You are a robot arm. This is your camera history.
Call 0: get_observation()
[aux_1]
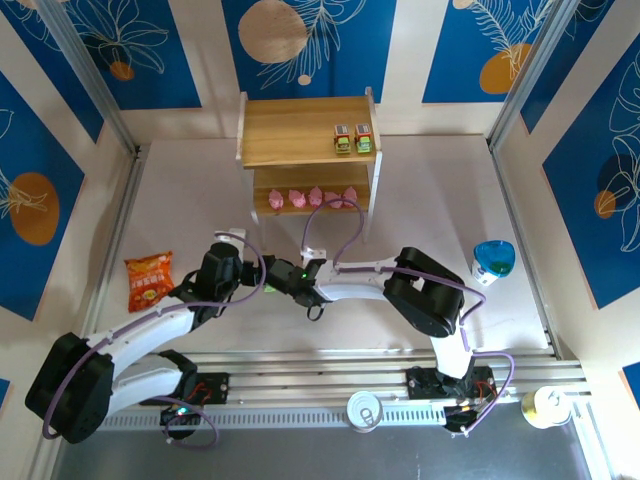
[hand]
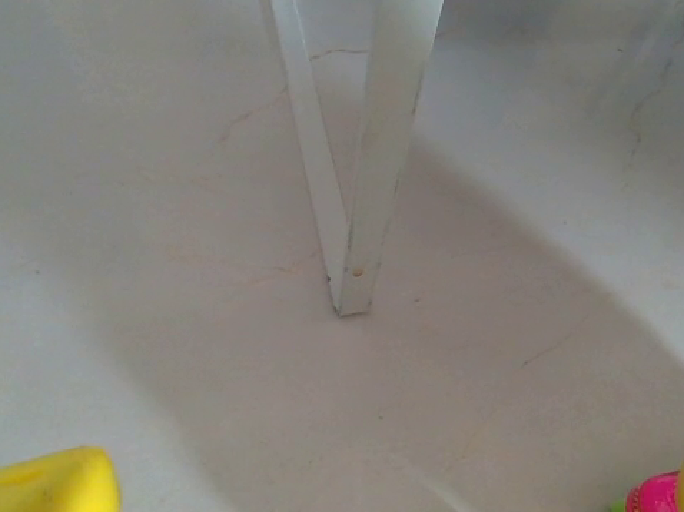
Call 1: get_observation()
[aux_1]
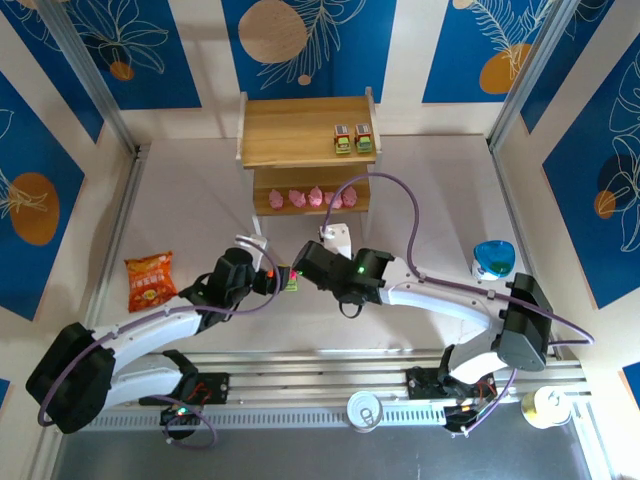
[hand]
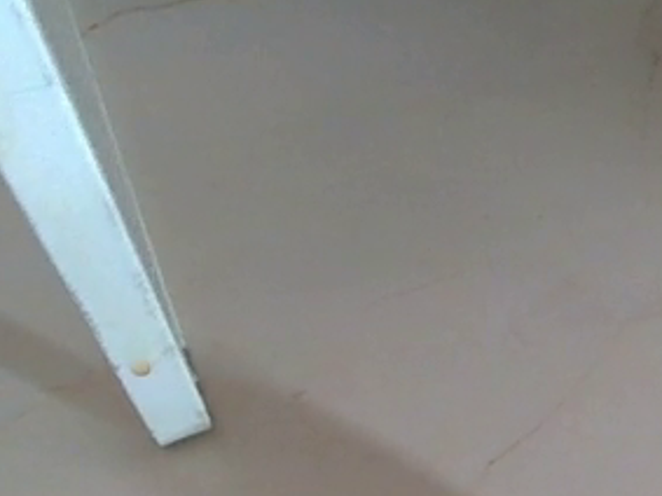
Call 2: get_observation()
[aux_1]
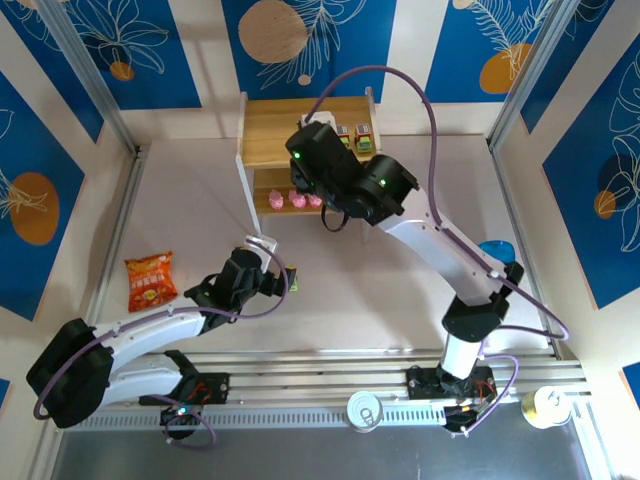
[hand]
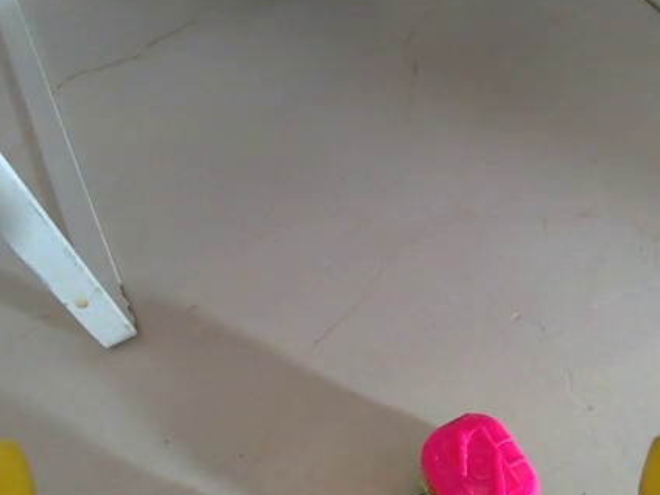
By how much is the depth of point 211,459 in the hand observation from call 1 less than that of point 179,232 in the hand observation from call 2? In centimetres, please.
3.2 centimeters
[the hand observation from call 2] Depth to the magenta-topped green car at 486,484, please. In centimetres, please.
roughly 15.2 centimeters
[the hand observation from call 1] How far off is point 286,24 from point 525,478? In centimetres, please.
roughly 14.9 centimeters
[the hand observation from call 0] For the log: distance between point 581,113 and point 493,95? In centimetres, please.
roughly 4.5 centimeters
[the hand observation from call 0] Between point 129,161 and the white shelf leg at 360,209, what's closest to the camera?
the white shelf leg at 360,209
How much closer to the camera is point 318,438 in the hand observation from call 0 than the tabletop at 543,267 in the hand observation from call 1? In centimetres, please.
4.0 centimeters
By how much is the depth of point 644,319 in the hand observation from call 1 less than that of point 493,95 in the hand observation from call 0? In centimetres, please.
5.2 centimeters
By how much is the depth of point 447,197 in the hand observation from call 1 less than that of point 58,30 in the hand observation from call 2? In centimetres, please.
5.0 centimeters
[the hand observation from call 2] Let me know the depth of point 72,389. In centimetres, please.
roughly 20.1 centimeters
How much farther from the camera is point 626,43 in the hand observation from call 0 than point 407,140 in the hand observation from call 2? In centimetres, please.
4.2 centimeters
